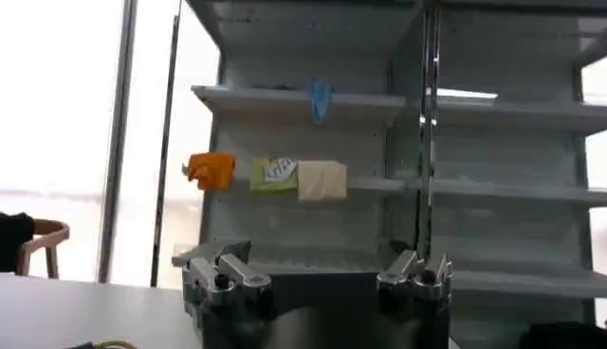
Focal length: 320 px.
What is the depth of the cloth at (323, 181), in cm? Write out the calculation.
Real size ~ 18.8 cm
Edge pixels: (298, 181), (346, 181)
Size in the image = 346 - 298 = 48 px
Depth = focal length * real size / size in the image = 320 * 18.8 / 48 = 125.3 cm
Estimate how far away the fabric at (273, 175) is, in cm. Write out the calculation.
Real size ~ 18.3 cm
Edge pixels: (249, 175), (296, 175)
Size in the image = 296 - 249 = 47 px
Depth = focal length * real size / size in the image = 320 * 18.3 / 47 = 124.6 cm
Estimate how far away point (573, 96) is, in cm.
153.6
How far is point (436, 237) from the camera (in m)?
1.536
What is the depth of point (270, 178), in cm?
123.0
